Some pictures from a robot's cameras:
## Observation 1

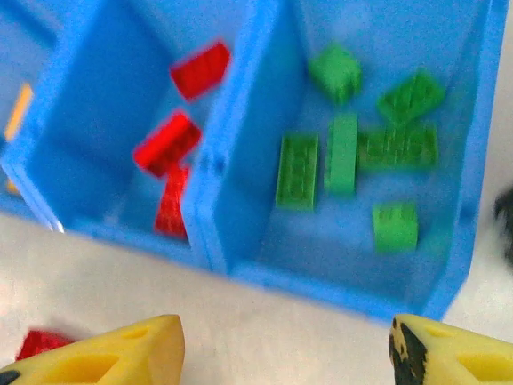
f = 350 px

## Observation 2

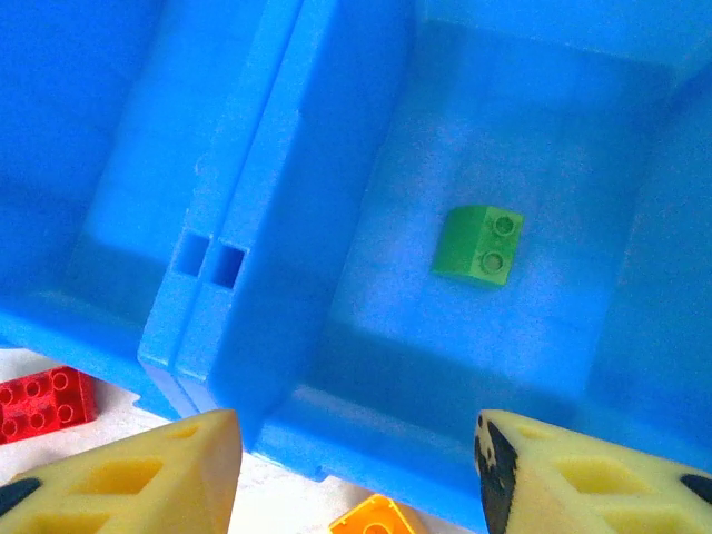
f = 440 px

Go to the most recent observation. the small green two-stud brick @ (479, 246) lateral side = right
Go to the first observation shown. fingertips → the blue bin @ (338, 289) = 6 in
